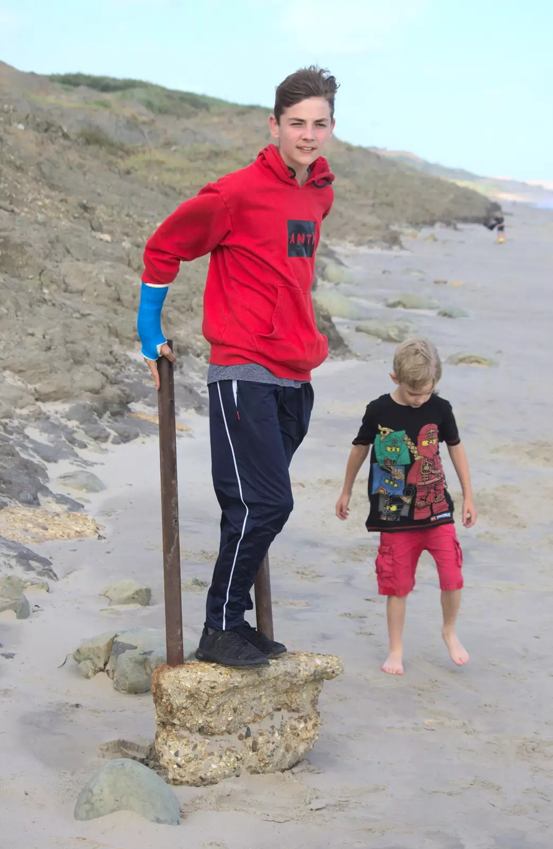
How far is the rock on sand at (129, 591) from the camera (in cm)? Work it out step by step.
Endpoints: (101, 592), (151, 594)
Actual size ≈ 21.3 cm
Size in pixels = √((151 − 101)² + (594 − 592)²) = 50 px
Focal length ≈ 970 px
Depth = focal length × actual size ÷ size in pixels = 970 × 21.3 ÷ 50 = 413.2 cm
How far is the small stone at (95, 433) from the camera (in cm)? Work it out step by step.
Endpoints: (82, 424), (107, 441)
Actual size ≈ 20.2 cm
Size in pixels = √((107 − 82)² + (441 − 424)²) = 30 px
Depth = focal length × actual size ÷ size in pixels = 970 × 20.2 ÷ 30 = 653.1 cm
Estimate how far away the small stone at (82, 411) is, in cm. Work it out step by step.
Endpoints: (65, 416), (96, 416)
Actual size ≈ 20.9 cm
Size in pixels = 96 − 65 = 31 px
Depth = focal length × actual size ÷ size in pixels = 970 × 20.9 ÷ 31 = 654.0 cm
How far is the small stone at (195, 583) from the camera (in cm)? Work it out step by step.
Endpoints: (182, 582), (208, 583)
Actual size ≈ 11.6 cm
Size in pixels = √((208 − 182)² + (583 − 582)²) = 26 px
Depth = focal length × actual size ÷ size in pixels = 970 × 11.6 ÷ 26 = 432.8 cm
